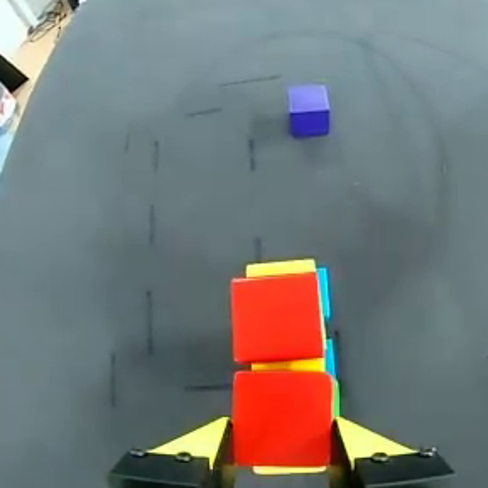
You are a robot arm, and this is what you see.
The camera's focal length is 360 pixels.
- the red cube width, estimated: 3.1 cm.
